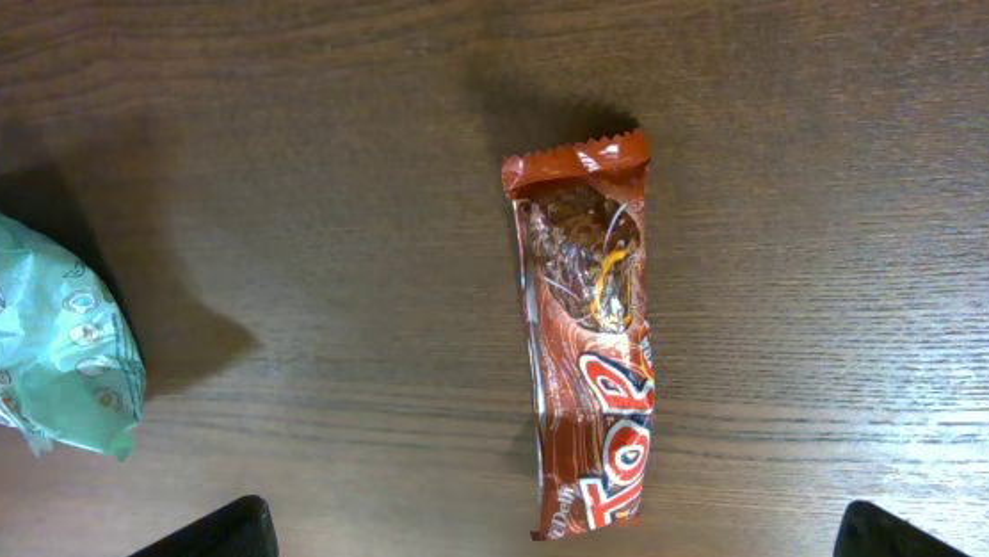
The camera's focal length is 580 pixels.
From the camera's view, does putting your hand on the left side of the light green wipes packet @ <66, 365> and pushing move the light green wipes packet @ <66, 365> toward the red snack packet @ <571, 185>?
1. no 2. yes
-> 2. yes
If the light green wipes packet @ <66, 365> and the red snack packet @ <571, 185> swapped places, which one would move leftward in the picture, the red snack packet @ <571, 185> or the light green wipes packet @ <66, 365>?
1. the red snack packet 2. the light green wipes packet
-> 1. the red snack packet
